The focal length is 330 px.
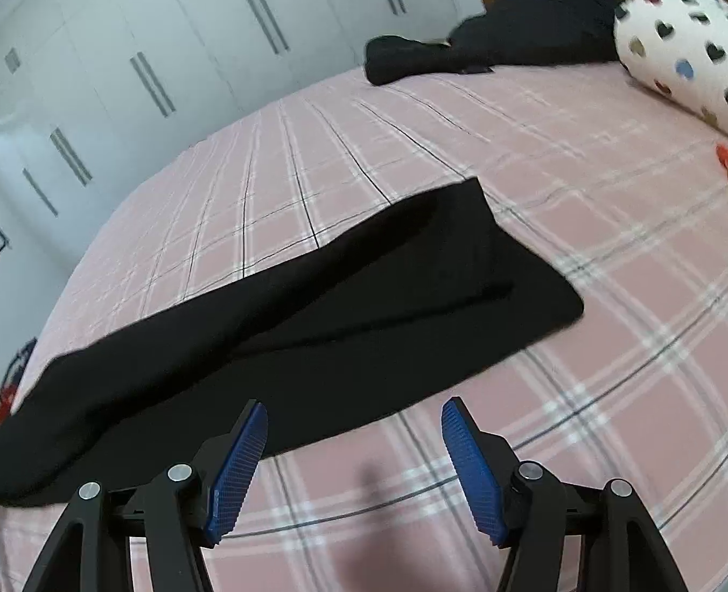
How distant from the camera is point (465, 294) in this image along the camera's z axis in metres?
0.212

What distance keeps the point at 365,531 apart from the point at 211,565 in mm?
107

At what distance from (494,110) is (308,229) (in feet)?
1.156

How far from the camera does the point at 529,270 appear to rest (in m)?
0.207

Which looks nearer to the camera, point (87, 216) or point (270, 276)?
point (270, 276)

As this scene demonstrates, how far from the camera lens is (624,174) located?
253 mm

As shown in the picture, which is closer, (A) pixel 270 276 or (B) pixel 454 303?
(B) pixel 454 303

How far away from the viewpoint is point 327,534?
0.143 metres

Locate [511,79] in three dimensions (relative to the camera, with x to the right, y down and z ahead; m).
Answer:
(0.295, -0.440, 0.514)

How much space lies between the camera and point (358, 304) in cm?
23.6

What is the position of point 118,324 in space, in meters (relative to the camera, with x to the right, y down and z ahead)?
(-0.326, 0.031, 0.350)

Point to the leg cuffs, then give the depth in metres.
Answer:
[515, 284], 0.205 metres

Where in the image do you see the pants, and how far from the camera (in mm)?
(326, 327), 231 mm

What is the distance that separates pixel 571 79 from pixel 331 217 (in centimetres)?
61.6

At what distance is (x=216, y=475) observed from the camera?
7.0 centimetres

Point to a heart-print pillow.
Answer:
(703, 52)

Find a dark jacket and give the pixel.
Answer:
(488, 41)

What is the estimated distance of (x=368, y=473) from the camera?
16.2 centimetres

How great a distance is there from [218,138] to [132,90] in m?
1.347

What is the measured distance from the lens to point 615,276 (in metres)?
0.187

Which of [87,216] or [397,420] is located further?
[87,216]
